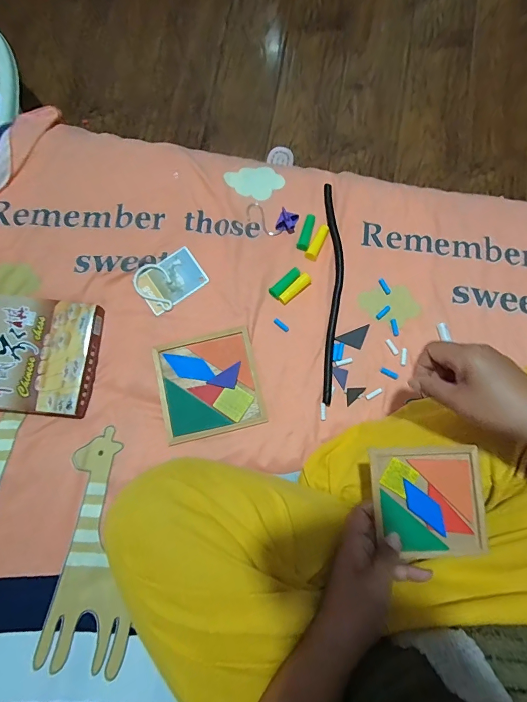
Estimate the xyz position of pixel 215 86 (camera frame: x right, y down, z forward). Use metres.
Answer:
(-0.156, -0.855, 1.191)

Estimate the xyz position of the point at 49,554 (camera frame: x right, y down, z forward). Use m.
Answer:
(-0.289, 0.275, 0.498)

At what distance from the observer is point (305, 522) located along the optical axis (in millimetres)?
366

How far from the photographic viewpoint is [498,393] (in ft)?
1.085

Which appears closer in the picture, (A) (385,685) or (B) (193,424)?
(A) (385,685)

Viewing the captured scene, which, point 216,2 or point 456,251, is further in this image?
point 216,2

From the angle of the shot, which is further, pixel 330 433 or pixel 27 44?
pixel 27 44

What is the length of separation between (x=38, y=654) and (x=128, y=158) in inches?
28.57

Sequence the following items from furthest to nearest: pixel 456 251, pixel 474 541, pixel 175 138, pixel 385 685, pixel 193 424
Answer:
pixel 175 138 > pixel 456 251 > pixel 193 424 > pixel 474 541 > pixel 385 685

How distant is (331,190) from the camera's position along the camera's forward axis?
0.609 m

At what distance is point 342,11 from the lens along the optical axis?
1223mm

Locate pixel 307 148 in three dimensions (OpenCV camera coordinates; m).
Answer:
(0.132, -0.608, 1.109)

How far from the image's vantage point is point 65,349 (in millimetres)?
530

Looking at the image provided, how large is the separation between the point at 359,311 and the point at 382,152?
0.825m

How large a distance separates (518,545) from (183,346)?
46.9 cm

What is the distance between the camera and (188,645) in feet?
1.035

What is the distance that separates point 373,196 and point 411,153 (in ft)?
2.290

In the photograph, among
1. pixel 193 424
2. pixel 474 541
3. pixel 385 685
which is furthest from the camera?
pixel 193 424

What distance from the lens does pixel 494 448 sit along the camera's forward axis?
15.16 inches

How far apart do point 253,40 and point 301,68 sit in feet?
0.640

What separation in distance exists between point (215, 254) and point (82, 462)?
0.363m

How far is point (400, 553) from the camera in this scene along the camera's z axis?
369mm

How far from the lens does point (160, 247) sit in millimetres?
588
